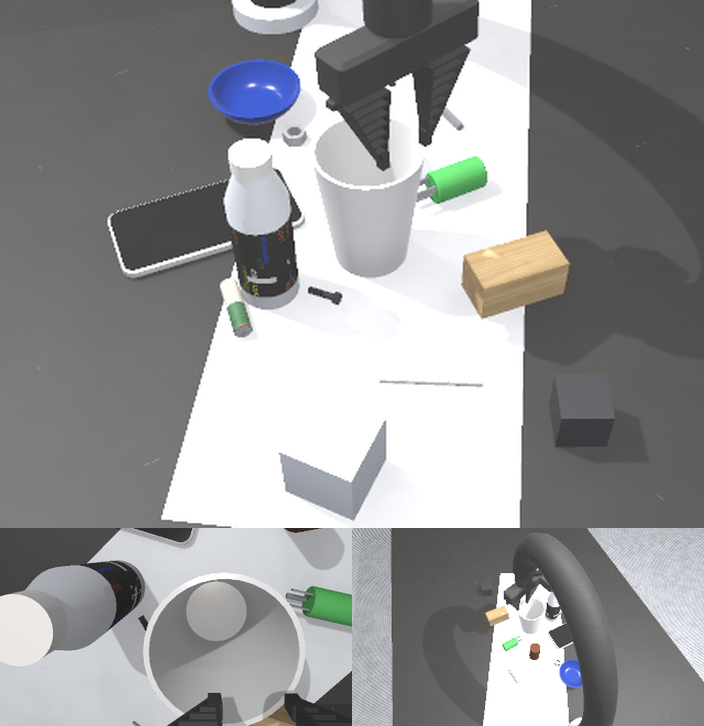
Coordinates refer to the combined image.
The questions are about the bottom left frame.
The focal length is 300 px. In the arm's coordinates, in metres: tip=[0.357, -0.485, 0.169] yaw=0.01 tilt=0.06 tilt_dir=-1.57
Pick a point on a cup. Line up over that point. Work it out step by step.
Cup: at (224, 647)
Where the gripper would land: (234, 644)
Gap right in the picture ≈ -0.009 m
Gap up in the picture ≈ -0.004 m
Picture right, in the arm's axes = (cos(yaw), sin(yaw)) = (cos(0.01), sin(0.01)) = (1.000, 0.010)
Picture up, in the arm's axes = (-sin(yaw), cos(yaw)) = (-0.010, 1.000)
Move = gap right * picture right + gap up * picture up = -0.009 * (1.000, 0.010) + (-0.004) * (-0.010, 1.000) = (-0.009, -0.004) m
New position = tip + move = (0.357, -0.485) + (-0.009, -0.004) = (0.348, -0.489) m
Distance to move = sqrt((-0.009)^2 + (-0.004)^2) = 0.010 m
Lined up to begin with (within 0.02 m)? 0.010 < 0.02, so yes
